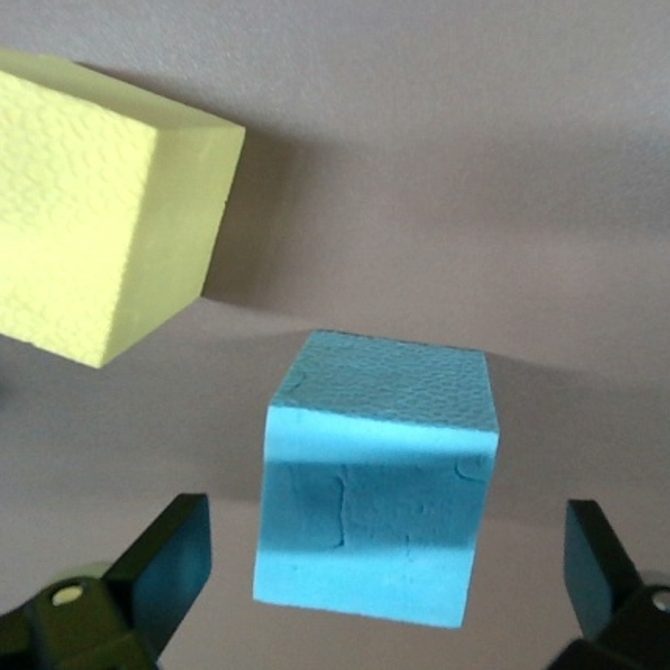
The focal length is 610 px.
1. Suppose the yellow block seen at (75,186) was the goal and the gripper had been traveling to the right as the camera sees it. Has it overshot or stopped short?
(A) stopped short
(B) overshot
(B) overshot
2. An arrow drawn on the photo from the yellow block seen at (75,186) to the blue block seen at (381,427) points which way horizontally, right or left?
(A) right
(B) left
(A) right
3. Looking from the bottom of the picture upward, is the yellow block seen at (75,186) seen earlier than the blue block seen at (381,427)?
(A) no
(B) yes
(A) no
